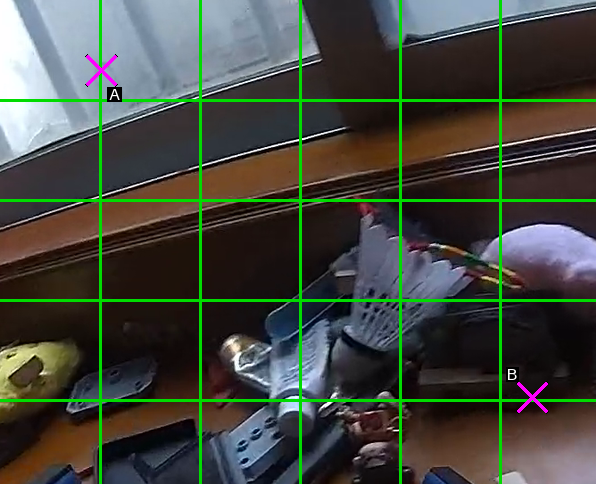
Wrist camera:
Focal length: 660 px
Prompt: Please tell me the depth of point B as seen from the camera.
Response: approximately 31.2 cm

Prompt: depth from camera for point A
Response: approximately 65.1 cm

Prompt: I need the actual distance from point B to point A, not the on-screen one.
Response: approximately 52.9 cm

